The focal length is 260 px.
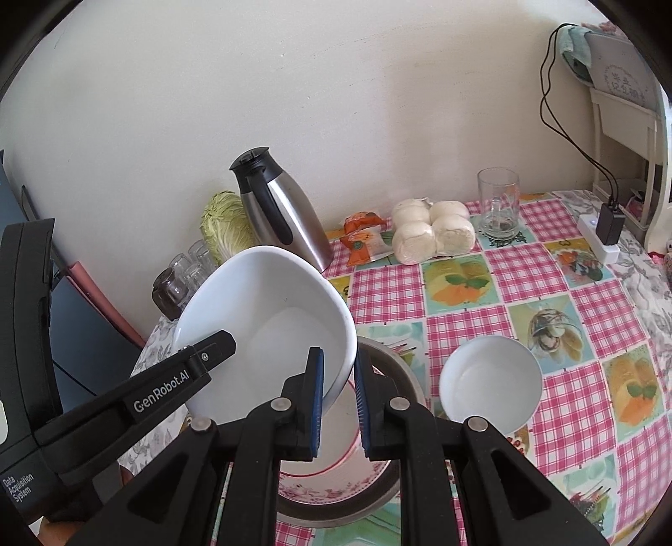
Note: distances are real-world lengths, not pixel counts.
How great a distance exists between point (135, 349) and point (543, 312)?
1.821 metres

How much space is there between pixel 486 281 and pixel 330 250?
1.048 feet

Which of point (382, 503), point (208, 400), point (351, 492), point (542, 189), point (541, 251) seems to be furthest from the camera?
point (542, 189)

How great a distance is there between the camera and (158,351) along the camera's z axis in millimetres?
560

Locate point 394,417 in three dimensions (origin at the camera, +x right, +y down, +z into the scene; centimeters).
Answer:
(1.8, 3.9, 7.0)

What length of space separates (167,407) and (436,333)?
33.5 centimetres

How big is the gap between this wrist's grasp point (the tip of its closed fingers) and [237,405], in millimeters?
77

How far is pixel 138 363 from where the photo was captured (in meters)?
0.559

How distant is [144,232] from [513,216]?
1.088 metres

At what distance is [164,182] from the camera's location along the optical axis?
1.969ft

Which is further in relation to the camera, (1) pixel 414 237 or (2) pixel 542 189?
(2) pixel 542 189

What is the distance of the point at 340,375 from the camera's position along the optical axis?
10.7 centimetres

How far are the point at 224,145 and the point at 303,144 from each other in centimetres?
20.2

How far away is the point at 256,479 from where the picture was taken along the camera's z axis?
0.150ft

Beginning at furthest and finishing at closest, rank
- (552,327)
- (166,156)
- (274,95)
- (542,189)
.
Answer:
(166,156)
(542,189)
(274,95)
(552,327)

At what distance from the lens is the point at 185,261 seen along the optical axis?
0.698 m

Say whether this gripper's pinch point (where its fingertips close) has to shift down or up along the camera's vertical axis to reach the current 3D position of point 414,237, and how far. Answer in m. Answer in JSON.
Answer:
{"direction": "up", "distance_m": 0.120}

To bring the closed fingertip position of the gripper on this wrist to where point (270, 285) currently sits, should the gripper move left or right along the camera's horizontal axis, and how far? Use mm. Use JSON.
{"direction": "left", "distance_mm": 42}

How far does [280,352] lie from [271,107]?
1.756 feet

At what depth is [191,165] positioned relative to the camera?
0.561 meters

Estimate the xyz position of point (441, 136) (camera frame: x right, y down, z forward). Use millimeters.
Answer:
(233, -334, 458)

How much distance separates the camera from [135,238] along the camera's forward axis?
765 mm

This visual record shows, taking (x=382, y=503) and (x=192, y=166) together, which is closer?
(x=382, y=503)

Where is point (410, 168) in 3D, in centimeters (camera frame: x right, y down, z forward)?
(17.4, -27.6, 52.8)

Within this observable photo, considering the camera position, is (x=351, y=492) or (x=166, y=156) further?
(x=166, y=156)

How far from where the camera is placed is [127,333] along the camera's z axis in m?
1.239

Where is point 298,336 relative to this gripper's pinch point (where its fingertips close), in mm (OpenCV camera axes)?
(-25, -5, 41)
